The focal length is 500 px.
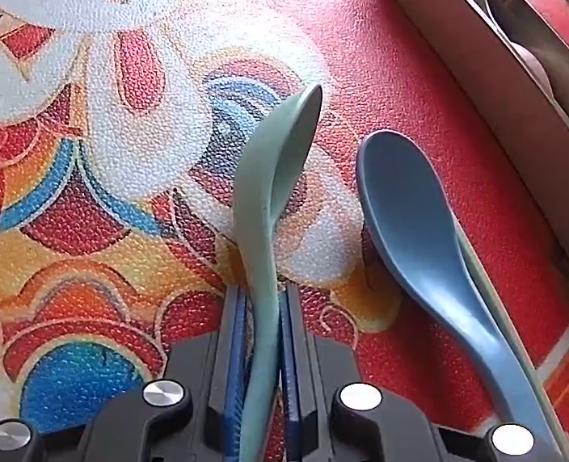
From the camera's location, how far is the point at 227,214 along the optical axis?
15.3 centimetres

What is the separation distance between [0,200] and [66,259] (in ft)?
0.09

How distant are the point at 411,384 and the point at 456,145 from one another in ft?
0.40

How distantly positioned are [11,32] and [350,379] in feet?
0.55

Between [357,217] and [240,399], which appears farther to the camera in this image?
[357,217]

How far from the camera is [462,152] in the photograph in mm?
220

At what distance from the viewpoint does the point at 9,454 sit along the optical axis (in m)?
0.06

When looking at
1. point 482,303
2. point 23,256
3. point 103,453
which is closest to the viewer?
point 103,453

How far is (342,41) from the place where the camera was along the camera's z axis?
234mm

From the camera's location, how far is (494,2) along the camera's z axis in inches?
12.14

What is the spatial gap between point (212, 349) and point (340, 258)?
69 millimetres

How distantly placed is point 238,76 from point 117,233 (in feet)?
0.29

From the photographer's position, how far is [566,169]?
201 millimetres

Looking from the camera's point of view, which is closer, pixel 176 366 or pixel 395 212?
pixel 176 366

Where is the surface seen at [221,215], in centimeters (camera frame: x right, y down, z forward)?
(-1.9, -0.5, 15.2)

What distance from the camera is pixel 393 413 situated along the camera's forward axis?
0.262 ft

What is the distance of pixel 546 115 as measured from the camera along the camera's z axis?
0.676ft

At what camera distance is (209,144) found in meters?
0.17

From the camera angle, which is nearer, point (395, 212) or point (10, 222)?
point (10, 222)

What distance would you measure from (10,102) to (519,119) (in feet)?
0.73

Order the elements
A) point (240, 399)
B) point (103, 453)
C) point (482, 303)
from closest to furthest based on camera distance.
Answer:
1. point (103, 453)
2. point (240, 399)
3. point (482, 303)

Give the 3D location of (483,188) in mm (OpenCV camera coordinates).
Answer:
(90, -17, 212)

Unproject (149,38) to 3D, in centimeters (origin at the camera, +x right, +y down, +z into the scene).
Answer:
(-5.4, -7.6, 18.3)
